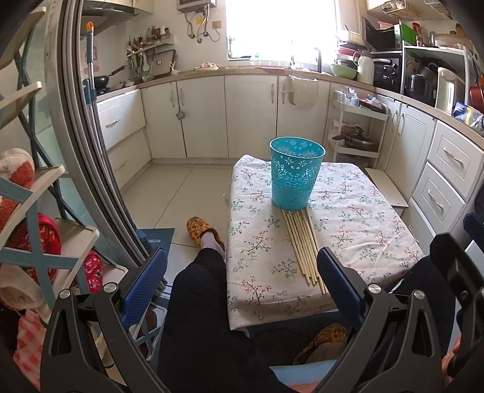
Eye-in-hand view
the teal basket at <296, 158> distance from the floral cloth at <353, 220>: 0.24 m
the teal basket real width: 0.11 m
